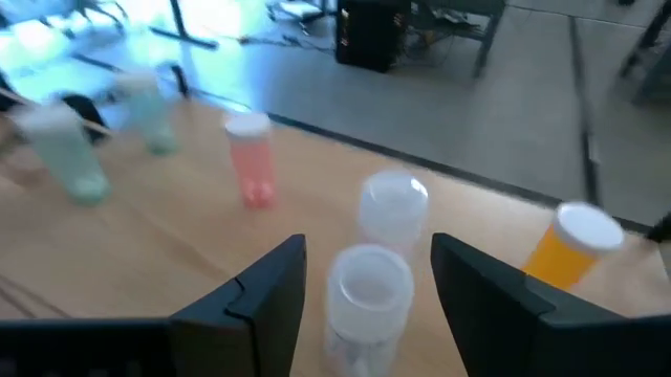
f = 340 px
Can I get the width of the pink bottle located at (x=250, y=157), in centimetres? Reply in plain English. About 2.4 cm, judging by the image.
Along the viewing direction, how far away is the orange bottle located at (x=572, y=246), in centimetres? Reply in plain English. Somewhere near 14.3 cm.
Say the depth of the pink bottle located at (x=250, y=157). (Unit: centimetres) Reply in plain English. It's 20.0 cm away.
